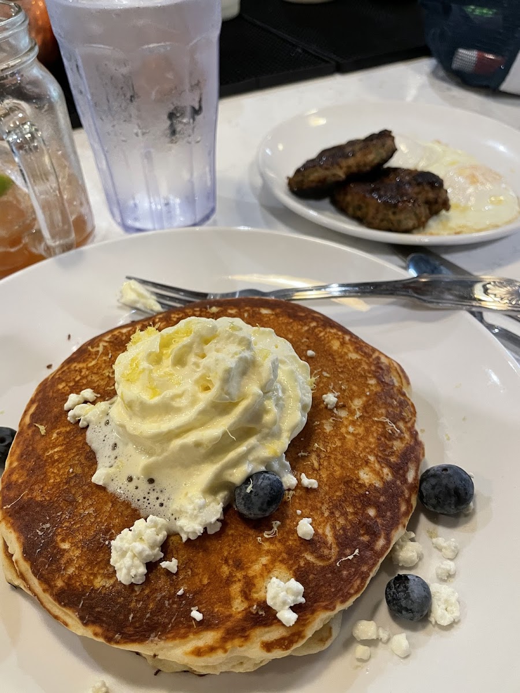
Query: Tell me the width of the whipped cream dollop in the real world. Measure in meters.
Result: around 0.072 metres
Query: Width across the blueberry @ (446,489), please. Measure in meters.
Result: around 0.018 metres
